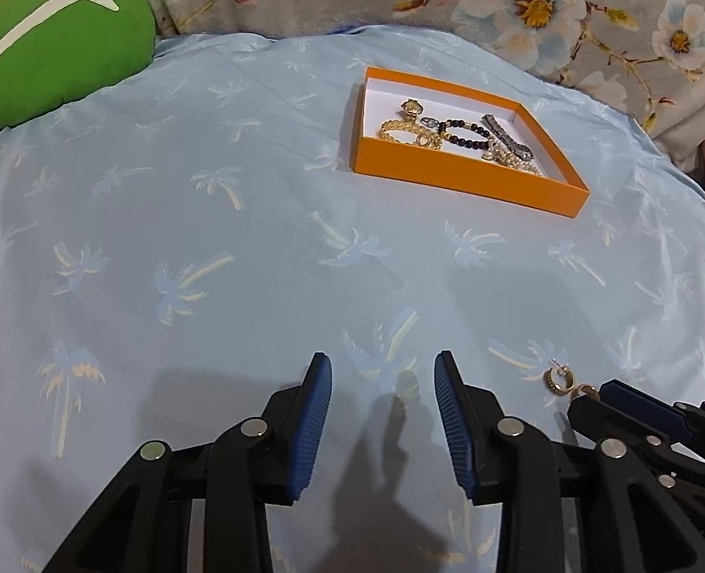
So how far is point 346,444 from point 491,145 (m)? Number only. 0.310
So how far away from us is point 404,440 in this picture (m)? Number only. 0.131
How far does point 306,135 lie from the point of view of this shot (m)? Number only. 0.281
